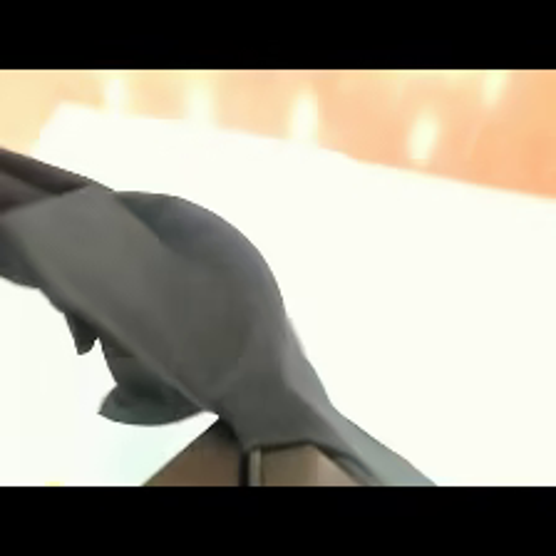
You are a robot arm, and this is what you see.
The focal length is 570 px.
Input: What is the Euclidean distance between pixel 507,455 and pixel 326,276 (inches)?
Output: 10.5 in.
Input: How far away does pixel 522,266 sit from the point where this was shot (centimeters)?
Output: 60.1 cm.
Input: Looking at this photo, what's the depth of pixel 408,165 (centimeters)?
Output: 69.9 cm.
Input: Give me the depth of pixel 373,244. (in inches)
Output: 26.3 in.
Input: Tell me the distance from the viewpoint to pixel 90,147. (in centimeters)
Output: 90.6 cm.
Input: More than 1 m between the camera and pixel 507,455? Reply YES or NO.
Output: NO.
